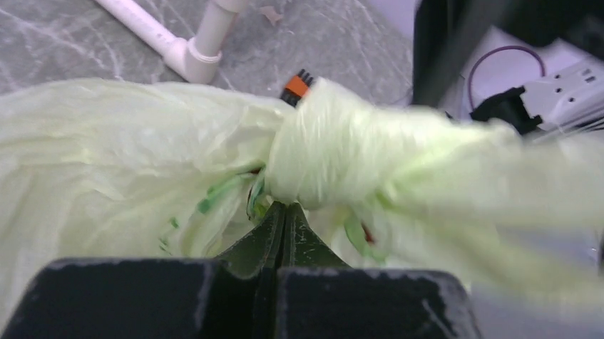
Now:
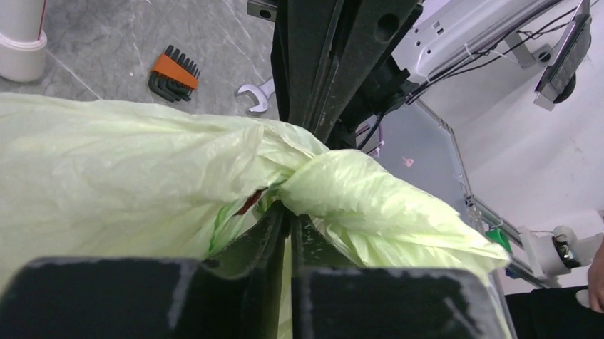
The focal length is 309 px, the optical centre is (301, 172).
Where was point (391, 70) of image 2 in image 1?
[515, 112]
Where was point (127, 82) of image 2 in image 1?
[264, 94]
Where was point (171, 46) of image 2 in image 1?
[303, 70]
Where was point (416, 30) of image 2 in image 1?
[556, 76]
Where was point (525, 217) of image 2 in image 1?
out of view
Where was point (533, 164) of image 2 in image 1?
out of view
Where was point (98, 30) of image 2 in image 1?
[251, 53]
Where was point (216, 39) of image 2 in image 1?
[341, 68]
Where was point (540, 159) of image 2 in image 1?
out of view
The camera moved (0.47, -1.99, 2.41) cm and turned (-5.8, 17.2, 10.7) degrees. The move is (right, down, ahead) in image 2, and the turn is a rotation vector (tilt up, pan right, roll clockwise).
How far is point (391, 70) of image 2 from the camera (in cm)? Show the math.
Match in image 1: (515, 112)
Lens distortion: small
Corrected for the turn = (515, 112) rotated by (5.8, -17.2, -10.7) degrees = (388, 62)
Disparity in y = 62 - 70 = -8 px, too small to triangulate
Estimated depth ≈ 44.5 cm
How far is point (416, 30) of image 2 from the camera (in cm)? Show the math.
Match in image 1: (556, 76)
Lens distortion: small
Corrected for the turn = (556, 76) rotated by (5.8, -17.2, -10.7) degrees = (414, 27)
Disparity in y = 27 - 30 = -3 px, too small to triangulate
Estimated depth ≈ 42.4 cm
